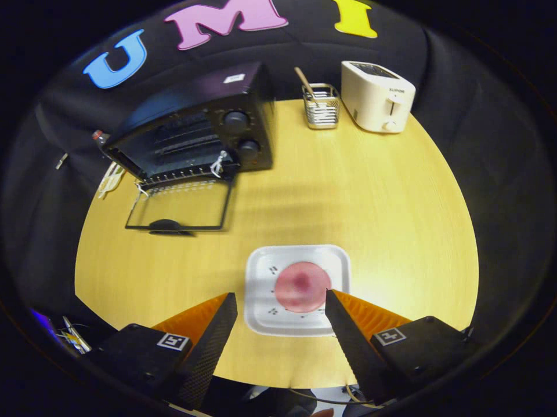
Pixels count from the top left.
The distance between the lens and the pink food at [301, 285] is 244 mm.
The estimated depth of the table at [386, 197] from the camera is 295 mm.
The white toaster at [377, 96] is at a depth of 263 mm.
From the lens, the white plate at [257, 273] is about 271 mm away.
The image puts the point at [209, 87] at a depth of 230 mm.
